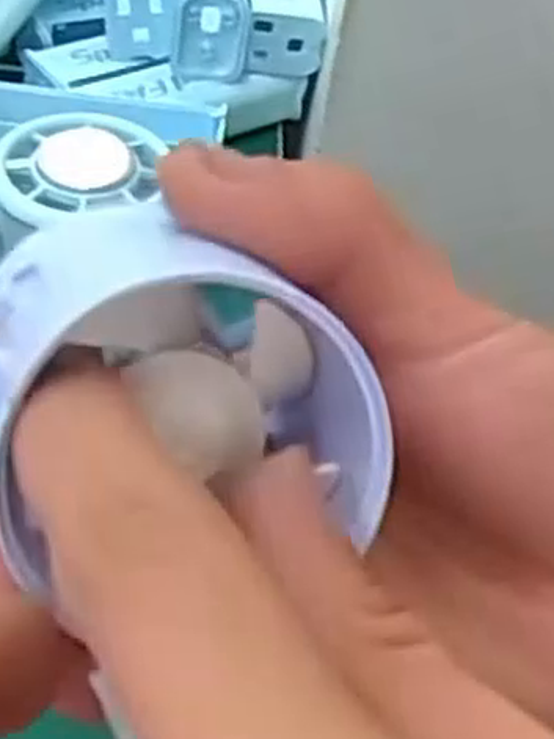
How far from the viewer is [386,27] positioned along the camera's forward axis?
1.322 ft

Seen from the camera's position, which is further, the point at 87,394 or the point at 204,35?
the point at 204,35

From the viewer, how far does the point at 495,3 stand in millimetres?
406

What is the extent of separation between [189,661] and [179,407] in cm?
5.3

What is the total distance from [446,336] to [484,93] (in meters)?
0.287

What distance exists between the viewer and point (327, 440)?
16.7cm

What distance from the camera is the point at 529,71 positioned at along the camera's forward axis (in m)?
0.430

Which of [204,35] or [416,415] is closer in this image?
[416,415]

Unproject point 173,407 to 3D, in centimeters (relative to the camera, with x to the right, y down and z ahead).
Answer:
(-1.4, 0.5, 14.9)

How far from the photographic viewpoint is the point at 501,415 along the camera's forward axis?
17.1cm

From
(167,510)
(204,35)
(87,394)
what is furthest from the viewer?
(204,35)

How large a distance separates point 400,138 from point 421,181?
25 mm

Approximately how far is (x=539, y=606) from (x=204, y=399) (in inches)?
2.73

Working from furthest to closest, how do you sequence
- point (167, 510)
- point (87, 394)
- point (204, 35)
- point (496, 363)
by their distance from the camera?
point (204, 35), point (496, 363), point (87, 394), point (167, 510)

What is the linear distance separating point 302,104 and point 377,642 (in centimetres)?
35.8

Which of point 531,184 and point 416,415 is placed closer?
point 416,415

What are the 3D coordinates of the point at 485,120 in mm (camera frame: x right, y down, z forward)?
(79, -96, 442)

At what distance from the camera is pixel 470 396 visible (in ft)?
0.559

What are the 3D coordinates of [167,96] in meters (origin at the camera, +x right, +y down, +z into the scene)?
(-0.042, -0.105, 0.433)

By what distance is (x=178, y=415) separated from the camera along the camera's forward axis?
0.491 ft

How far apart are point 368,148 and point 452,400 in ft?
0.929

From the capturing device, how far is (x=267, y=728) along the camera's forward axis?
0.096 m

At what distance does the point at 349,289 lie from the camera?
165 millimetres
